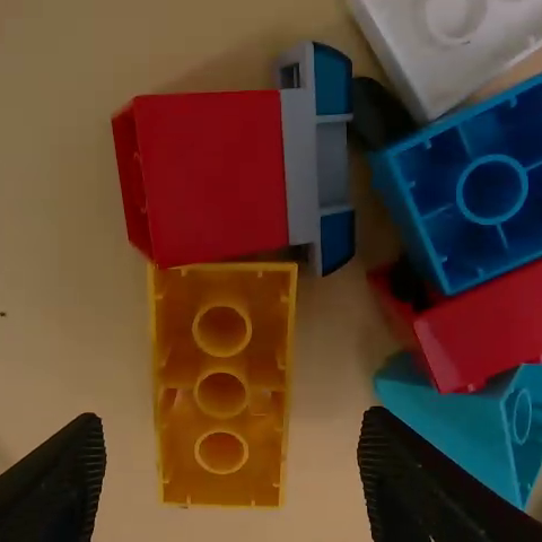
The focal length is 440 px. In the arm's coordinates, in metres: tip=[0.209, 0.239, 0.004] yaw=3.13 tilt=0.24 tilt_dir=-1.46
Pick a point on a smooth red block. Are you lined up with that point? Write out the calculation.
Smooth red block: pixel (212, 175)
Where the gripper would land: (234, 401)
Error right in the picture ≈ -0.004 m
Error up in the picture ≈ 0.054 m
Picture right, in the arm's axes = (cos(yaw), sin(yaw)) = (cos(3.13), sin(3.13)) = (-1.000, 0.012)
Picture up, in the arm's axes = (-sin(yaw), cos(yaw)) = (-0.012, -1.000)
Move = error right × picture right + error up × picture up = -0.004 × (-1.000, 0.012) + 0.054 × (-0.012, -1.000) = (0.003, -0.054) m
Target = tip + move = (0.209, 0.239) + (0.003, -0.054) = (0.212, 0.185) m
Distance to move = √(0.003² + (-0.054)²) = 0.054 m
Lined up (within 0.02 m)? 0.054 ≥ 0.02, so no
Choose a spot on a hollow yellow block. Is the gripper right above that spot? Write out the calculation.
Hollow yellow block: pixel (221, 480)
Where the gripper would land: (234, 401)
Error right in the picture ≈ -0.004 m
Error up in the picture ≈ -0.026 m
Picture right, in the arm's axes = (cos(yaw), sin(yaw)) = (cos(3.13), sin(3.13)) = (-1.000, 0.012)
Picture up, in the arm's axes = (-sin(yaw), cos(yaw)) = (-0.012, -1.000)
Move = error right × picture right + error up × picture up = -0.004 × (-1.000, 0.012) + (-0.026) × (-0.012, -1.000) = (0.004, 0.026) m
Target = tip + move = (0.209, 0.239) + (0.004, 0.026) = (0.213, 0.265) m
Distance to move = √(0.004² + 0.026²) = 0.026 m
Lined up (within 0.02 m)? 0.026 ≥ 0.02, so no
